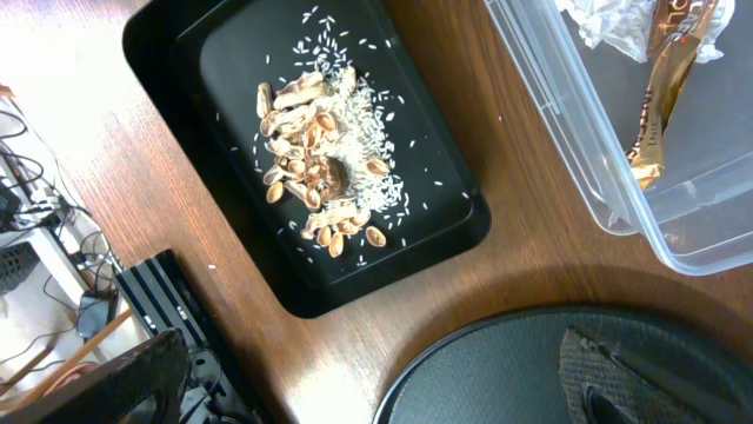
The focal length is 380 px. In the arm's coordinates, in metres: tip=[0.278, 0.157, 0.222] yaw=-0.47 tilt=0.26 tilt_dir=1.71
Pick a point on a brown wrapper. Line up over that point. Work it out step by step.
Brown wrapper: at (671, 64)
Where the gripper would land: (418, 187)
Gap right in the picture ≈ 0.156 m
Gap up in the picture ≈ 0.092 m
Picture right, in the arm's axes = (cos(yaw), sin(yaw)) = (cos(-0.47), sin(-0.47)) = (0.892, -0.453)
Picture up, in the arm's axes = (-sin(yaw), cos(yaw)) = (0.453, 0.892)
Move = gap right · picture right + gap up · picture up = 0.156 · (0.892, -0.453) + 0.092 · (0.453, 0.892) = (0.181, 0.011) m
Target = tip + move = (0.278, 0.157) + (0.181, 0.011) = (0.459, 0.168) m
Length of the move = √(0.181² + 0.011²) = 0.181 m
Already lined up (within 0.02 m)? 0.181 ≥ 0.02, so no
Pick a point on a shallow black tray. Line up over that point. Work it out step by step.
Shallow black tray: at (200, 42)
Where the gripper would land: (418, 187)
Gap right in the picture ≈ -0.183 m
Gap up in the picture ≈ 0.113 m
Picture right, in the arm's axes = (cos(yaw), sin(yaw)) = (cos(-0.47), sin(-0.47)) = (0.892, -0.453)
Picture up, in the arm's axes = (-sin(yaw), cos(yaw)) = (0.453, 0.892)
Move = gap right · picture right + gap up · picture up = -0.183 · (0.892, -0.453) + 0.113 · (0.453, 0.892) = (-0.112, 0.184) m
Target = tip + move = (0.278, 0.157) + (-0.112, 0.184) = (0.166, 0.341) m
Length of the move = √((-0.112)² + 0.184²) = 0.215 m
Already lined up (within 0.02 m)? 0.215 ≥ 0.02, so no
